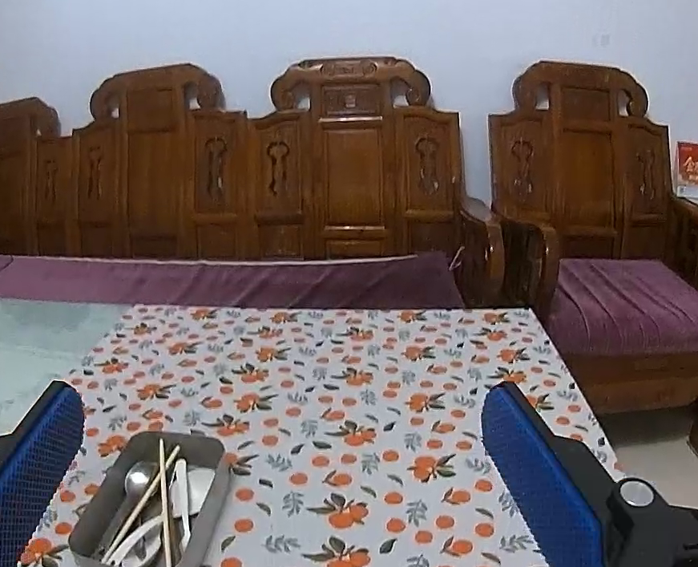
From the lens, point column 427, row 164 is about 155 centimeters away.
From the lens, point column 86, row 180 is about 163 centimeters away.
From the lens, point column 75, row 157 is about 163 centimeters away.
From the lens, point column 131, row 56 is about 154 centimeters away.
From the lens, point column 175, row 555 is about 43 centimeters away.
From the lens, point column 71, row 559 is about 41 centimeters away.
